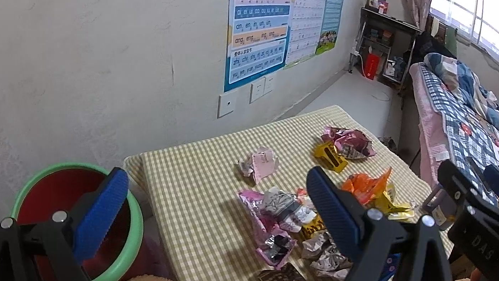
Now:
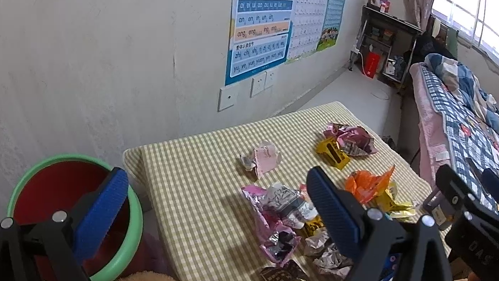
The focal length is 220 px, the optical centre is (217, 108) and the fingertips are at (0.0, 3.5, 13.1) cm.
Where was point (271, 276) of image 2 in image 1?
[268, 279]
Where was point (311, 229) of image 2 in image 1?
[308, 232]
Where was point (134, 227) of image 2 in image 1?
[134, 232]
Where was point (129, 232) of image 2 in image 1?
[129, 237]
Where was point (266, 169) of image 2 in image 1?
[264, 174]
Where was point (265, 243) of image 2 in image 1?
[261, 246]
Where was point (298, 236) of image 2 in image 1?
[294, 240]
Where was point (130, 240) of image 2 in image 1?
[130, 244]
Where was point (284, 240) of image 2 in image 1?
[280, 243]
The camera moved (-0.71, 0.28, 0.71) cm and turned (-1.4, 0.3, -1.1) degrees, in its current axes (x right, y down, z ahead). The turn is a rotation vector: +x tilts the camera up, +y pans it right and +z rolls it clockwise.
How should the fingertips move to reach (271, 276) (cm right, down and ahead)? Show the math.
In image 1: (268, 279)
Lens distortion: too large to triangulate
Estimated depth ≈ 20.5 cm
Right of the camera ≈ 6.5 cm
Down from the camera ≈ 20.6 cm
From the fingertips = (right, down, depth) − fingertips = (6.5, 20.6, 20.5) − (0.0, 3.5, 13.1) = (6.5, 17.1, 7.4) cm
Is that point where the fingertips would close? no
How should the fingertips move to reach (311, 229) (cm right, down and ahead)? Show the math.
In image 1: (308, 232)
Lens distortion: too large to triangulate
Estimated depth ≈ 25.3 cm
Right of the camera ≈ 13.1 cm
Down from the camera ≈ 16.9 cm
From the fingertips = (right, down, depth) − fingertips = (13.1, 16.9, 25.3) − (0.0, 3.5, 13.1) = (13.1, 13.4, 12.2) cm
Is that point where the fingertips would close? no
